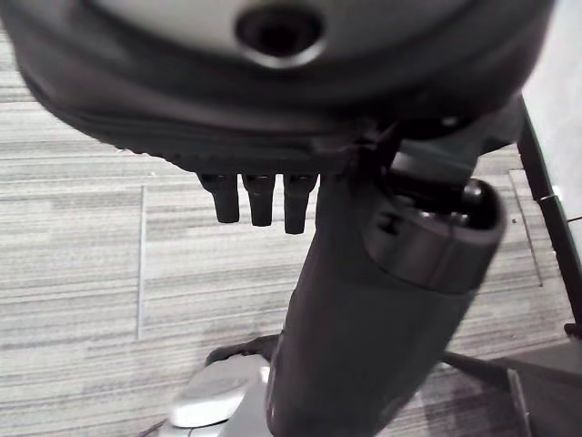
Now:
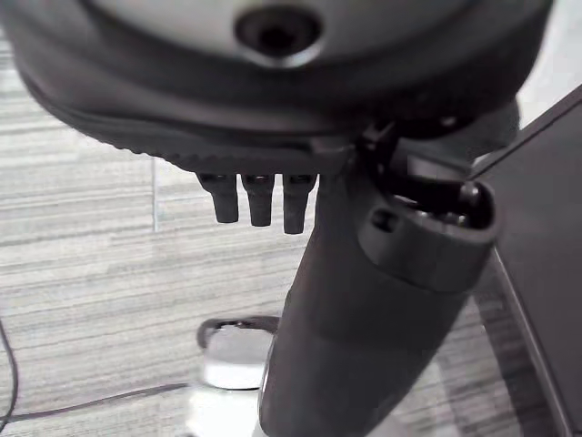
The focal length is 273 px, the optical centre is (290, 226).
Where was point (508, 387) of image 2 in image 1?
out of view
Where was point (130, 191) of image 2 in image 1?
moved
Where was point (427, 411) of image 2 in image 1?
out of view
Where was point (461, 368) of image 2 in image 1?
out of view
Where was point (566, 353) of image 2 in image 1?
out of view
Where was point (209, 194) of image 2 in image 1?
moved
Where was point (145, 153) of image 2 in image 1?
on the gripper
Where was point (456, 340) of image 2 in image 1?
out of view
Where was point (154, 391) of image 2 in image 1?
out of view
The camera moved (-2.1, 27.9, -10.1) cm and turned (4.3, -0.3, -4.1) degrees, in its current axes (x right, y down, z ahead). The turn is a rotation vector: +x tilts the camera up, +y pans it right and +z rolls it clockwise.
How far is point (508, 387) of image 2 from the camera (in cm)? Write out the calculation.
Match in image 1: out of view, so can't triangulate
Depth by eye ≈ 50.6 cm
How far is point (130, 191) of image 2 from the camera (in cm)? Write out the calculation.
Match in image 1: it moved, so can't triangulate
Depth by eye ≈ 6.4 cm
